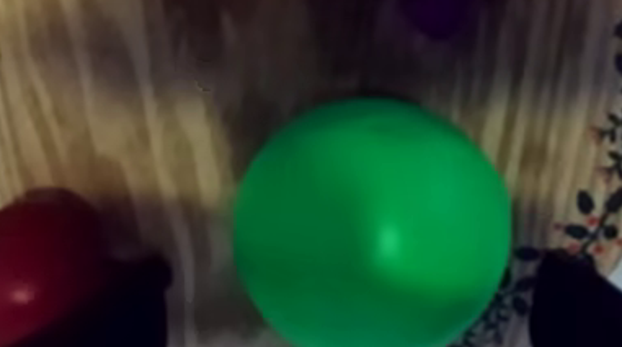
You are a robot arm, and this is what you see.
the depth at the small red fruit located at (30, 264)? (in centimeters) 16.3 cm
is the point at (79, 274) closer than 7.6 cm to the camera no
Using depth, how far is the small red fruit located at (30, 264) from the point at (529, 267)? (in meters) 0.152 m
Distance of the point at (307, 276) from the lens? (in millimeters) 146 mm
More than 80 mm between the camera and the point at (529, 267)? yes
